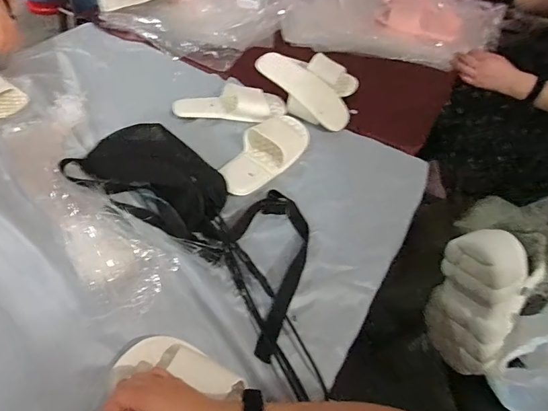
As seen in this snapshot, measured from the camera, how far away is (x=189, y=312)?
50.6 centimetres

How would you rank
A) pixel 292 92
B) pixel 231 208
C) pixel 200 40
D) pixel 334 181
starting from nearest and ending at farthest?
pixel 231 208
pixel 334 181
pixel 292 92
pixel 200 40

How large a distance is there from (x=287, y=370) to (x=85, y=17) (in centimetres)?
105.8

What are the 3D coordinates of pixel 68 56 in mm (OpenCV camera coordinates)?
(-510, -368, 877)

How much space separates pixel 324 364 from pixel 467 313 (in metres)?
0.321

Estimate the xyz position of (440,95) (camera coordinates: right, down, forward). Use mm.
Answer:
(432, -289, 1047)

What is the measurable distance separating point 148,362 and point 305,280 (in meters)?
0.248

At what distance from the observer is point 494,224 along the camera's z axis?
38.60 inches

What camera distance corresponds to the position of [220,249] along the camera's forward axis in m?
0.565

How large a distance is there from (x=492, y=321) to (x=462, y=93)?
0.659m

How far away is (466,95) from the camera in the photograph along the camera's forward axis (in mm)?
1066

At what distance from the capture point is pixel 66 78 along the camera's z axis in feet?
2.679

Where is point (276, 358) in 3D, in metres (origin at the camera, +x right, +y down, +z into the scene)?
(0.001, 0.196, 0.486)

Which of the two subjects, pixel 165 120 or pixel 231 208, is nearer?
pixel 231 208

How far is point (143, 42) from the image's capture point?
0.972 meters

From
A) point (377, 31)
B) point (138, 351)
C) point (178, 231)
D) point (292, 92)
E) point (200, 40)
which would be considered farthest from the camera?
point (377, 31)

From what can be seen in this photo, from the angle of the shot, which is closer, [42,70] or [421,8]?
[42,70]

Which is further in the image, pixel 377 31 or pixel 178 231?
pixel 377 31

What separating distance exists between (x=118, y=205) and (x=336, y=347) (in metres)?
0.394

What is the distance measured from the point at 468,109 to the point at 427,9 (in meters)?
0.293

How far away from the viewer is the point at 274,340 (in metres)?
0.501

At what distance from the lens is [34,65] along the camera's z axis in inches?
32.85

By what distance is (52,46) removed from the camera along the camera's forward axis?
2.963 feet
